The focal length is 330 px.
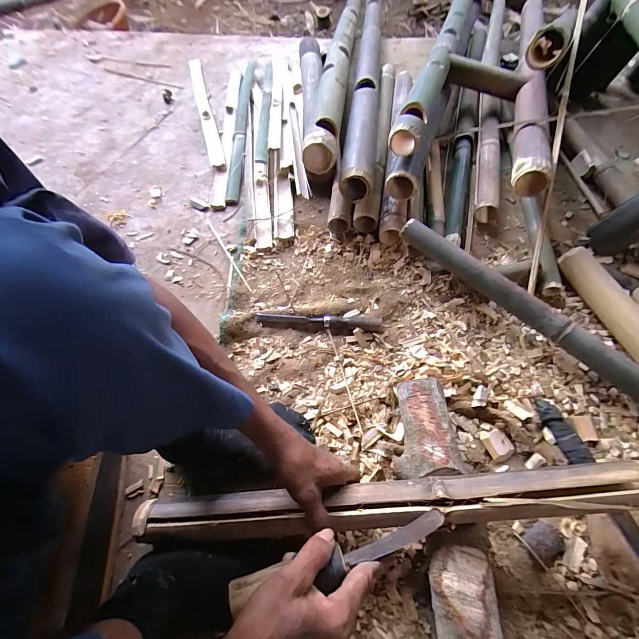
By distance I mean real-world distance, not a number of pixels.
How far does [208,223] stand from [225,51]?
0.813 metres

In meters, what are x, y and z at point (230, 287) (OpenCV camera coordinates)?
(-0.186, -0.067, 0.682)

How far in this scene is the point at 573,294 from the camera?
0.630 metres

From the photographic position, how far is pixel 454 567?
15.66 inches

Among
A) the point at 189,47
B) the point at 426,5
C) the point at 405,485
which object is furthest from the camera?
the point at 426,5

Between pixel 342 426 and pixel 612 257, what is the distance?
0.639 meters

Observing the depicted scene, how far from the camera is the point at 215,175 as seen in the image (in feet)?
2.761

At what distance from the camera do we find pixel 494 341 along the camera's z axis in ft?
1.958

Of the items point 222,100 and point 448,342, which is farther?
point 222,100

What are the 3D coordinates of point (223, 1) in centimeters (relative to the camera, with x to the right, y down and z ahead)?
(-49.3, -163.8, 168.2)

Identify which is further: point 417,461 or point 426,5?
point 426,5

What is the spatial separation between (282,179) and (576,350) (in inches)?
27.59

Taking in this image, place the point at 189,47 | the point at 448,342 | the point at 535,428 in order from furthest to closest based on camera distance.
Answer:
the point at 189,47 > the point at 448,342 > the point at 535,428

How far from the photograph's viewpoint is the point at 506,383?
0.556 meters

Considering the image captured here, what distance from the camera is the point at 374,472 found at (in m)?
0.502

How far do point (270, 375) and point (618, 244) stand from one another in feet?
2.358

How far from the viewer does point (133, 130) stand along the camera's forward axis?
96.7cm

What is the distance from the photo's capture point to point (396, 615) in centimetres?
42.9

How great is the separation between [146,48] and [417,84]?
3.613ft

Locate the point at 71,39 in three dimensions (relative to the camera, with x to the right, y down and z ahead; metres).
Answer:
(-0.946, -1.071, 1.250)

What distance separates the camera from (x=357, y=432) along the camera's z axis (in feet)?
1.749

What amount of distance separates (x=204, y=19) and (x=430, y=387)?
215.5 cm
